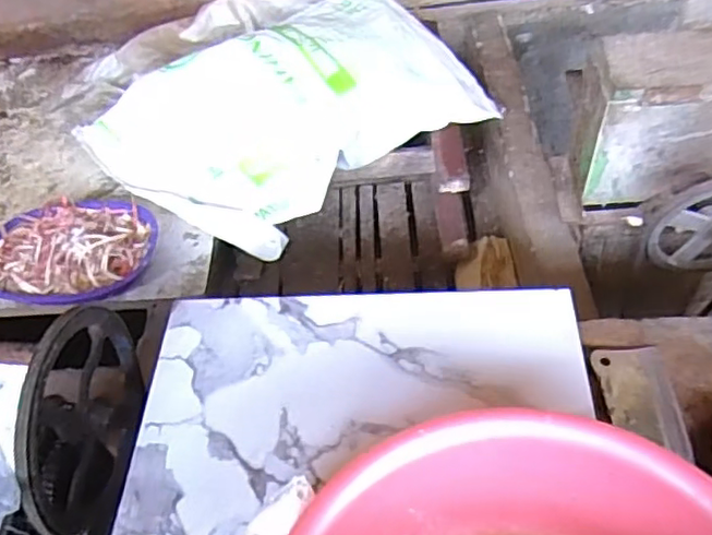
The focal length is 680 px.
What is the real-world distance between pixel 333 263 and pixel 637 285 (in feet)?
1.873

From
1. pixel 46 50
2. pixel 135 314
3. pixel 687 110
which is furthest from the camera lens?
pixel 46 50

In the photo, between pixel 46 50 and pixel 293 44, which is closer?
pixel 293 44

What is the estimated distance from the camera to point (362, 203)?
58.88 inches

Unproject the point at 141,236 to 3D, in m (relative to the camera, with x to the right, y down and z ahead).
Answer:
(-0.365, -0.053, 1.140)

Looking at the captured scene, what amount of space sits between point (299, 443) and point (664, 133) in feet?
2.373

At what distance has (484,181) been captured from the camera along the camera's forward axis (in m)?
1.494

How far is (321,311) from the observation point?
2.730 ft

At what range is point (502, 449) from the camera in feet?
1.918

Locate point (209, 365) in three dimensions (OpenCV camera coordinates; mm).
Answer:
(-172, 115, 793)

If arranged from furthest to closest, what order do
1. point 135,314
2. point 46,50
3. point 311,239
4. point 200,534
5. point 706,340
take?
point 46,50 > point 311,239 > point 135,314 > point 706,340 > point 200,534

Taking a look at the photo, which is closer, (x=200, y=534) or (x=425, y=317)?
(x=200, y=534)

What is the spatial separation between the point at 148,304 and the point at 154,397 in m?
0.388

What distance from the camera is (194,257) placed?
120.3cm

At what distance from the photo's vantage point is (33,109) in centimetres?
151.3

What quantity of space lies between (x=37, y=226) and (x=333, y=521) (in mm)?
852

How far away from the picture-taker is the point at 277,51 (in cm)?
119.9

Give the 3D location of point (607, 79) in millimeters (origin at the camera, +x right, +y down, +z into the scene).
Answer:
(366, -273, 995)

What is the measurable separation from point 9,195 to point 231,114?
499mm

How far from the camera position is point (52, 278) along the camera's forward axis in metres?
1.087

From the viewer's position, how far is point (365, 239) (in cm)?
142.2

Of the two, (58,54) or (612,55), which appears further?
(58,54)

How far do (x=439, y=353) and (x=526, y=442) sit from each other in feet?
0.675
